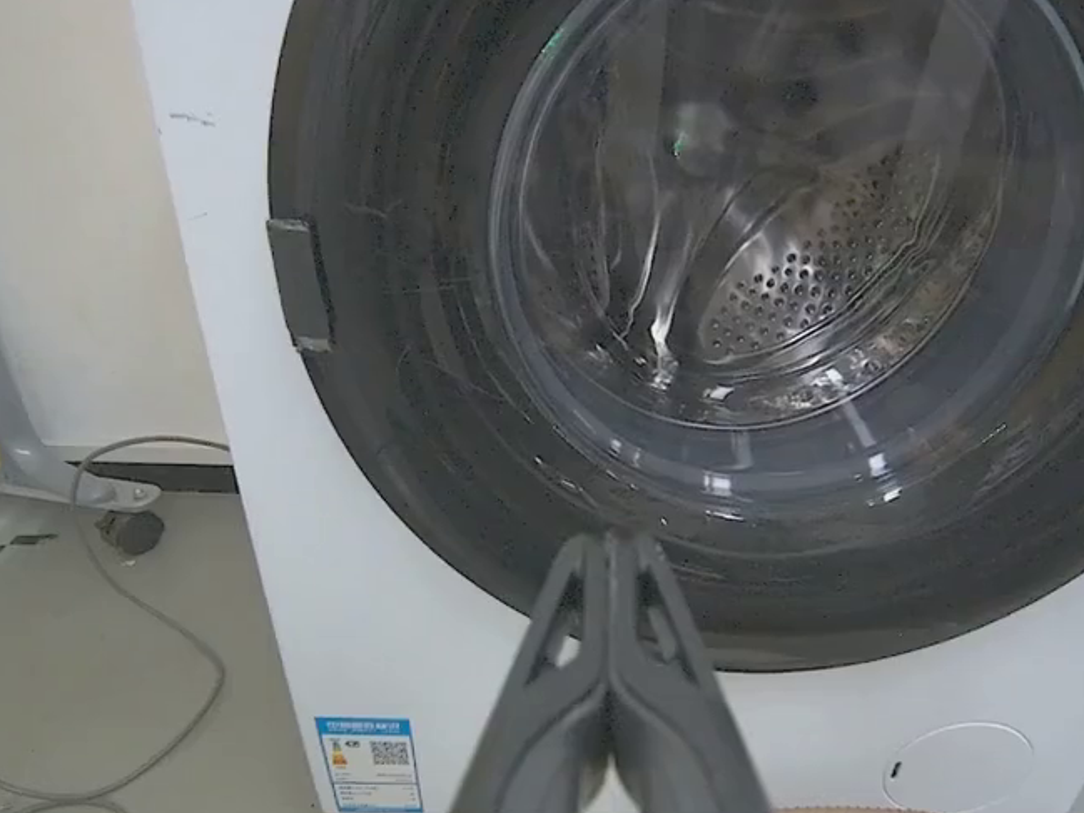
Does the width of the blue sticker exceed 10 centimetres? no
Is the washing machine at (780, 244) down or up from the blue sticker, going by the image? up
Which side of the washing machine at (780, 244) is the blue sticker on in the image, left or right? left
